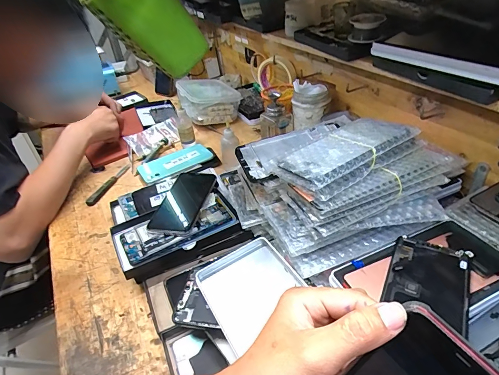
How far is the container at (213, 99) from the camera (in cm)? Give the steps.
Edges: (178, 97), (242, 97)
Physical size ≈ 17.1 cm
Apparent size = 242 - 178 = 64 px
Focal length ≈ 330 px
Depth = focal length · physical size / apparent size = 330 · 17.1 / 64 = 88.2 cm
